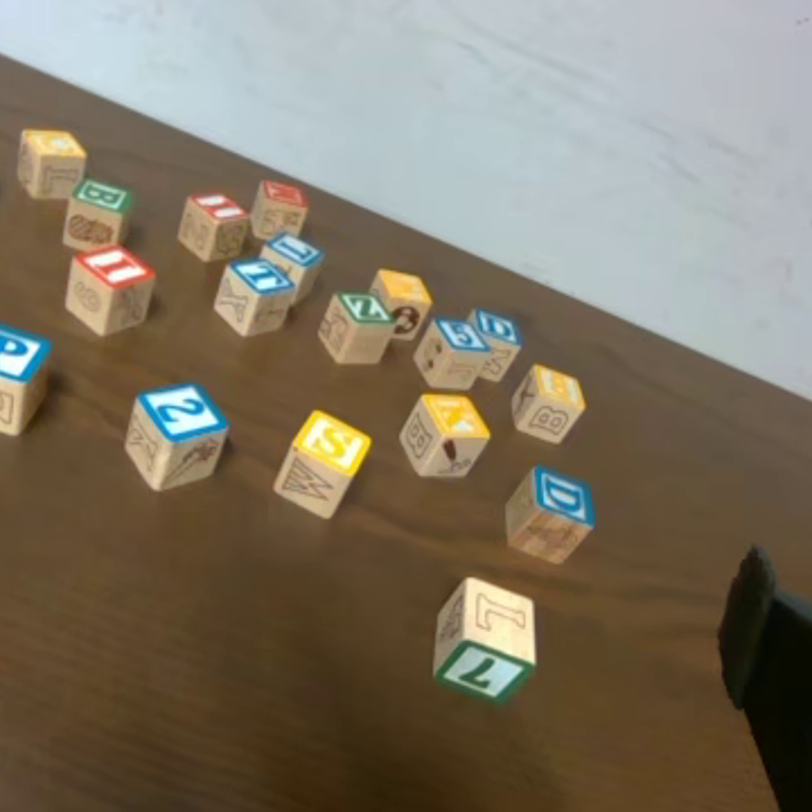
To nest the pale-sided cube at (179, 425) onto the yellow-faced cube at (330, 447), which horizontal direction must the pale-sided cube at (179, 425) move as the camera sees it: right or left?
right
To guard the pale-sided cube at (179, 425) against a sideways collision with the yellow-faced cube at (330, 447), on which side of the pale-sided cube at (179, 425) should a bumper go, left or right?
right
